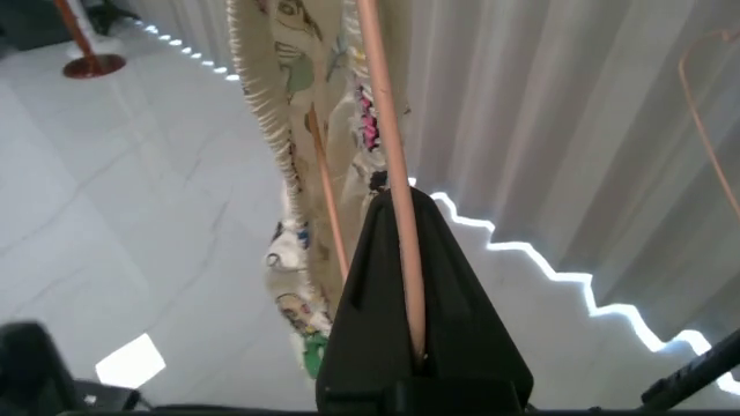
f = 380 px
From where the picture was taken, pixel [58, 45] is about 9 feet away.
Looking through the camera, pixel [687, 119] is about 3 feet away.
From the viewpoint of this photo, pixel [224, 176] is 6 feet away.
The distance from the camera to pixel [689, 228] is 3 feet.
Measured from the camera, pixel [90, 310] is 4 feet away.
